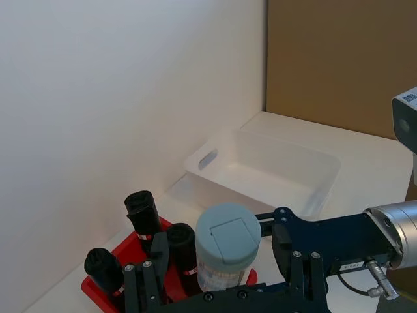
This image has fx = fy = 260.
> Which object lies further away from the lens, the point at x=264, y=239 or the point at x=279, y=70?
the point at x=279, y=70
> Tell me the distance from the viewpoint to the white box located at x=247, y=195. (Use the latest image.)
47.2 cm
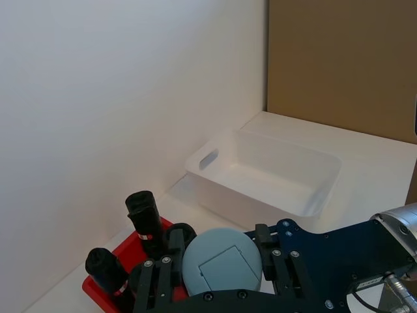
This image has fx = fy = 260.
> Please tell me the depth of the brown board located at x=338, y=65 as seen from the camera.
75.2 cm
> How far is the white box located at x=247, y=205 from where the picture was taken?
49.3 cm
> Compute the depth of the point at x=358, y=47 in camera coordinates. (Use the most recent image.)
70.1 cm
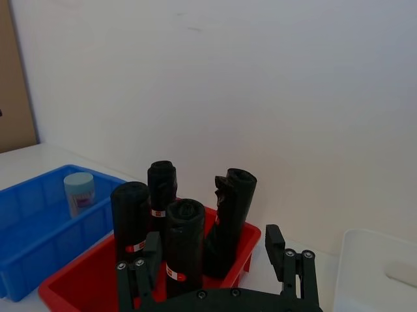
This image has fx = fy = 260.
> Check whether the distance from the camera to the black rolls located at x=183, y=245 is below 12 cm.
no
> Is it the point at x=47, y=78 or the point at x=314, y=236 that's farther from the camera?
the point at x=47, y=78
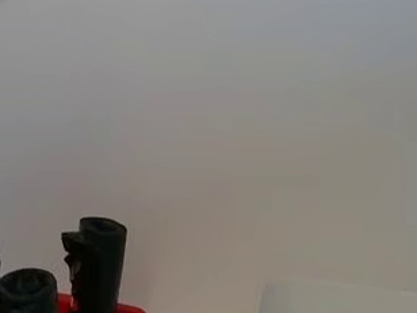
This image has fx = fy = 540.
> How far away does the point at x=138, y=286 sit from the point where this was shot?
60.5 cm
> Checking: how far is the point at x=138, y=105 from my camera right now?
54.5 cm
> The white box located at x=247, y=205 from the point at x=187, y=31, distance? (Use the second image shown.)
40.6 cm
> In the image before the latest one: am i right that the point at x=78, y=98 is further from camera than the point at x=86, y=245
yes
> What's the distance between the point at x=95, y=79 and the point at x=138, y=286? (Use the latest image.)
24.0 cm
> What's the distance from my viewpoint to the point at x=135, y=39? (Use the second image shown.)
48.4 cm
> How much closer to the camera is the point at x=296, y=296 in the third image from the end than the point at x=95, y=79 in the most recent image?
40.4 cm
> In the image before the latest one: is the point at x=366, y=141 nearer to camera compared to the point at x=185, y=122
yes
